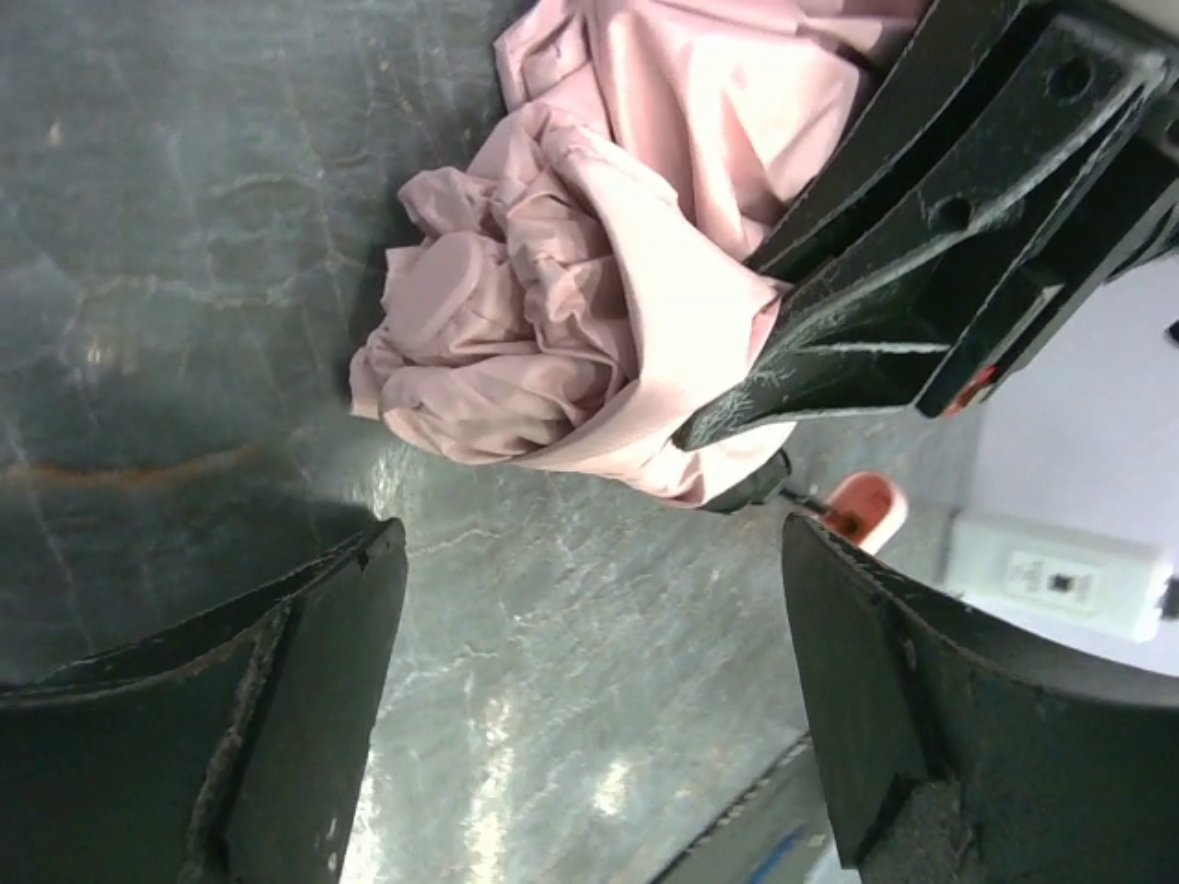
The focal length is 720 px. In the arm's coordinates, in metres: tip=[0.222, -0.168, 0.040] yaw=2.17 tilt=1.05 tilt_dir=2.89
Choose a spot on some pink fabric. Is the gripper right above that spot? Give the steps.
Pink fabric: pixel (575, 304)
Spot straight below the gripper: (472, 505)
Offset right in the picture ≈ -0.013 m (as if seen from straight overhead; perspective puts the point's pixel right of the landing spot)
Offset up in the picture ≈ 0.049 m
Picture right, in the arm's axes = (cos(yaw), sin(yaw)) = (cos(2.17), sin(2.17)) = (-0.564, 0.826)
Picture up, in the arm's axes = (-sin(yaw), cos(yaw)) = (-0.826, -0.564)
Move = offset right · picture right + offset up · picture up = -0.013 · (-0.564, 0.826) + 0.049 · (-0.826, -0.564) = (-0.033, -0.038) m
Goal = tip + move = (0.222, -0.168) + (-0.033, -0.038) = (0.189, -0.206) m
Distance to move = √((-0.033)² + (-0.038)²) = 0.050 m
Lined up (within 0.02 m)? 0.050 ≥ 0.02, so no
